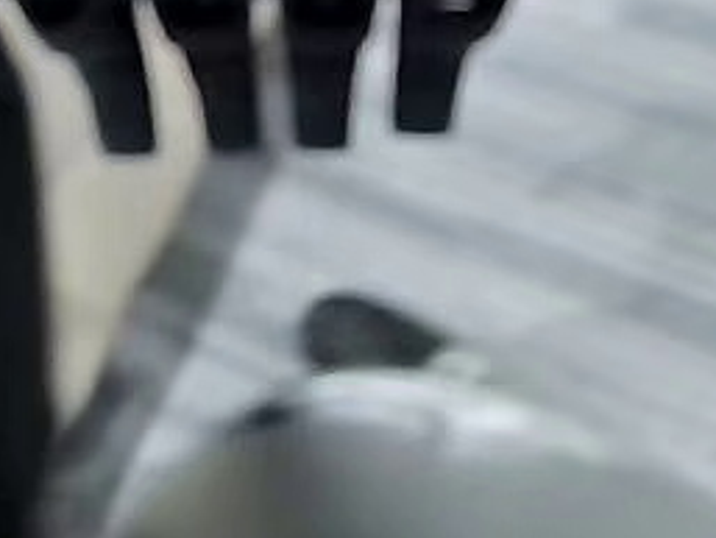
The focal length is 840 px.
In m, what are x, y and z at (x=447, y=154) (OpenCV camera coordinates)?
(0.067, -0.087, 0.632)

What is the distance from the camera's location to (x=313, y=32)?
107mm

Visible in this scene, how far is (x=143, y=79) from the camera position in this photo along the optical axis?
11.2cm

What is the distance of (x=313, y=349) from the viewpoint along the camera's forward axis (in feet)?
2.08

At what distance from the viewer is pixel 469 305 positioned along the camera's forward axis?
61.6 cm

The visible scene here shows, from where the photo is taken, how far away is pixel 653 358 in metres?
0.59

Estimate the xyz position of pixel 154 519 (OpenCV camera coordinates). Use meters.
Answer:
(-0.041, 0.049, 0.175)

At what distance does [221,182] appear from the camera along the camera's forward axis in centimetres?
66.4

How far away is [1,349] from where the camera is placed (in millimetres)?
78

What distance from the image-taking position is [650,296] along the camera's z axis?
23.36 inches

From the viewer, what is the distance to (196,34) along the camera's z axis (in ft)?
0.33

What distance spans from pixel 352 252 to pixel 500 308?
0.11m

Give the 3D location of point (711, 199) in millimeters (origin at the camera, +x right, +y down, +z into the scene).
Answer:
(243, -50, 594)
